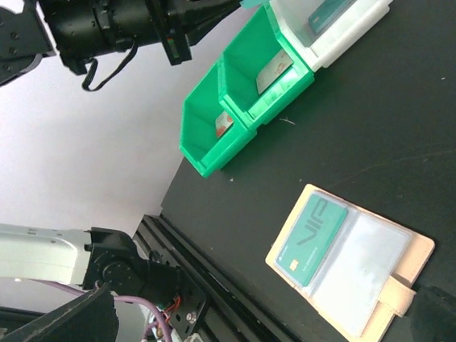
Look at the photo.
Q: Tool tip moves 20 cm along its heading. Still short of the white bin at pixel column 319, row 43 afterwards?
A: yes
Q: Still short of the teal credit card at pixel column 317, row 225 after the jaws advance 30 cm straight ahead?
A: no
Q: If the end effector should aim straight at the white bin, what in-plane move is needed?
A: 7.2 cm right and 7.0 cm up
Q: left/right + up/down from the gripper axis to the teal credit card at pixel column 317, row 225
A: 5.9 cm right and 9.9 cm down
